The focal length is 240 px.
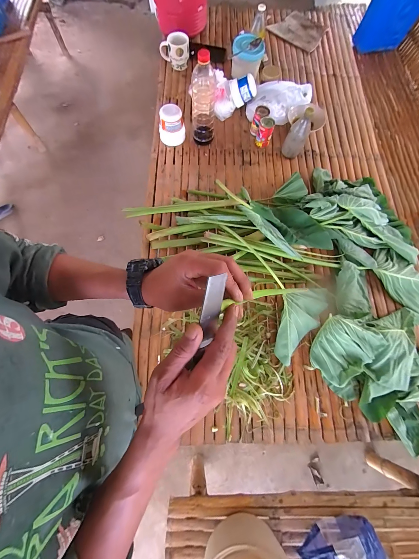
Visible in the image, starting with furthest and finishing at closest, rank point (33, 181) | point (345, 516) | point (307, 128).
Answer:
point (33, 181), point (345, 516), point (307, 128)

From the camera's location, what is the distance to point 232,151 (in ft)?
2.870

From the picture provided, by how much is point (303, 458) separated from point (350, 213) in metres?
1.265

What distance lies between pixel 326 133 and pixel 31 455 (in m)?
1.151

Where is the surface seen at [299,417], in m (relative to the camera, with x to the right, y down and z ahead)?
(0.232, 0.355, 0.624)

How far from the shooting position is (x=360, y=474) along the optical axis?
1.260m

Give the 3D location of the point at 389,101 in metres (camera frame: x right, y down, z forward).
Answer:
(1.166, -1.150, 1.499)

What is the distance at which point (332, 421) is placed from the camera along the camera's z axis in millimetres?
627

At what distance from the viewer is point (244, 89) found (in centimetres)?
84.7

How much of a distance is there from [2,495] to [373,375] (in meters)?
0.736

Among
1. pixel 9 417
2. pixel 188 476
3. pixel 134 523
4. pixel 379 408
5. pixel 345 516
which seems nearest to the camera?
pixel 9 417

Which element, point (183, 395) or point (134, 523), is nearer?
point (183, 395)

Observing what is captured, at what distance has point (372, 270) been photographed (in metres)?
0.730

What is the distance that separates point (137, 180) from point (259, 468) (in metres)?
1.943

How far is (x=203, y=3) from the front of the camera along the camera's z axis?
90.8cm

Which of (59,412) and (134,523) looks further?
(134,523)

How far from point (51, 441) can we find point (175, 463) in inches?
52.93

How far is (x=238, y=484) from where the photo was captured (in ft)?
4.114

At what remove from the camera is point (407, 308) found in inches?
27.68

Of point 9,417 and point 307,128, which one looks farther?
point 307,128

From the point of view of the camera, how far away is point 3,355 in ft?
0.685

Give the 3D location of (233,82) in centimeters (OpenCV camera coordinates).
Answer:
(8.9, -72.4, 84.8)

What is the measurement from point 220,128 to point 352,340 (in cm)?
85.4
